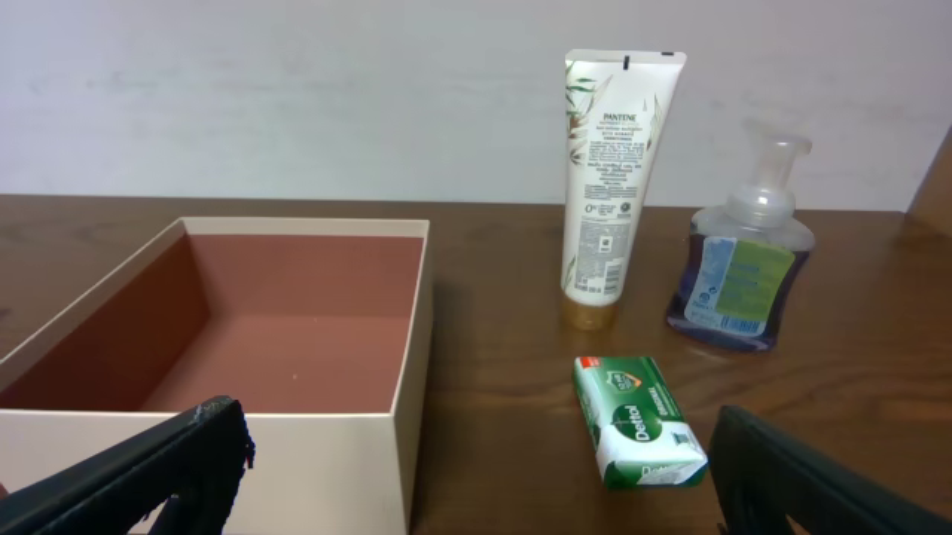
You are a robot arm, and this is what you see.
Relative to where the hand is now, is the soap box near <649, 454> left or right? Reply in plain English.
It's right for the soap box near <649, 454>.

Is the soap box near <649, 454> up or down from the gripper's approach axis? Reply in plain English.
Move the gripper down.

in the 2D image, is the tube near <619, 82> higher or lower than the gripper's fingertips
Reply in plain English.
In the 2D image, the tube near <619, 82> appears higher than the gripper's fingertips.

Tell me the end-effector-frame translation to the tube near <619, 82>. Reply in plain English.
Move the gripper 9.5 cm right, 4.9 cm up and 26.6 cm forward.

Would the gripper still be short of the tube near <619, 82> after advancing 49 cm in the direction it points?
no

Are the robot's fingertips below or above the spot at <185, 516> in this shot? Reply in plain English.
In the shot, the robot's fingertips are above the spot at <185, 516>.

